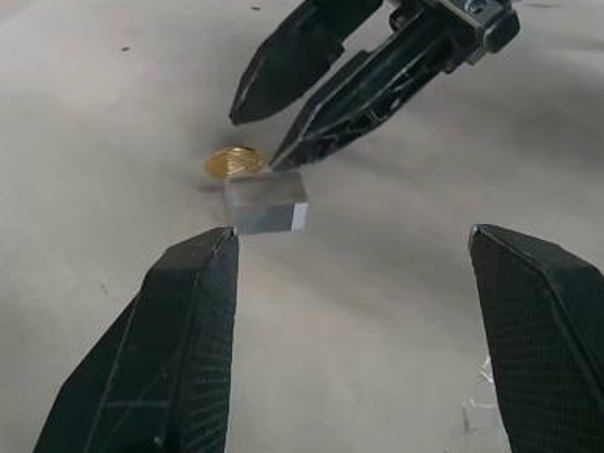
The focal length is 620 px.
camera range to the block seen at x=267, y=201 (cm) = 24
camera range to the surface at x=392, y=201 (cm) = 26
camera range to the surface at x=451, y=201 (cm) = 27
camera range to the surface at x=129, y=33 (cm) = 31
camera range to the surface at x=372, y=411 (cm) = 20
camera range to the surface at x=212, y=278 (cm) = 8
